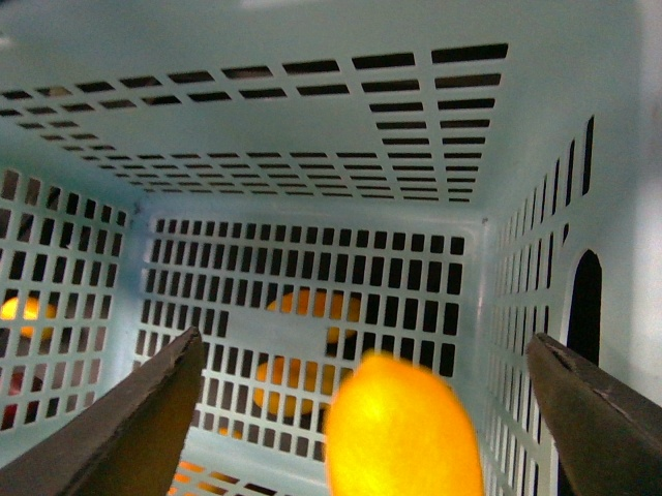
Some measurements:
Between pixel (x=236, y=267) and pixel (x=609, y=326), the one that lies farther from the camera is pixel (x=236, y=267).
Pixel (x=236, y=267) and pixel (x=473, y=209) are 19.2 cm apart.
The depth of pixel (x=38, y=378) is 31.9 cm.
